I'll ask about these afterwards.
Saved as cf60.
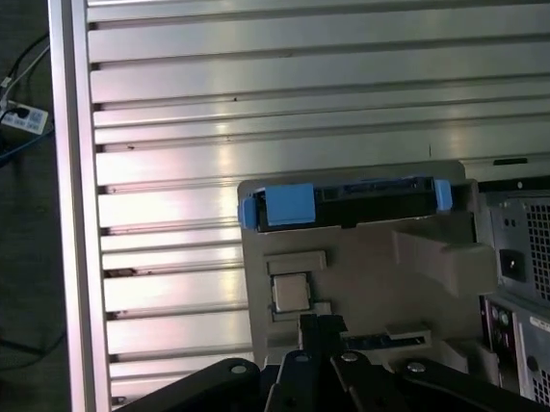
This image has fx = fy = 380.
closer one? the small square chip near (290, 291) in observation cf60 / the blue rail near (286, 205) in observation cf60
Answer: the blue rail
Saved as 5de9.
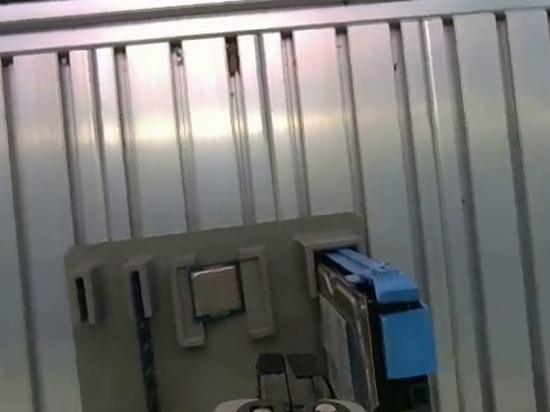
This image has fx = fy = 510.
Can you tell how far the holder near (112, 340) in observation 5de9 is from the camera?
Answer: 350 mm
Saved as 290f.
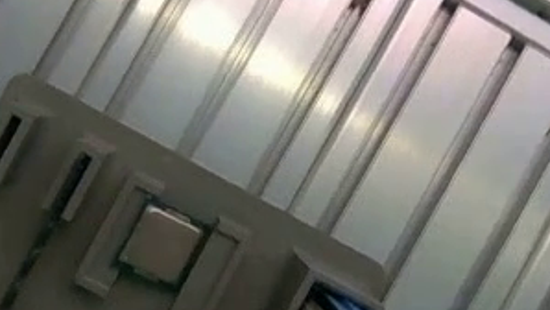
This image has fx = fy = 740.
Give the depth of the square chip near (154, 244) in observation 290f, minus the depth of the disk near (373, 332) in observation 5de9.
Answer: 135 mm
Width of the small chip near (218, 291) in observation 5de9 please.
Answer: 31 mm
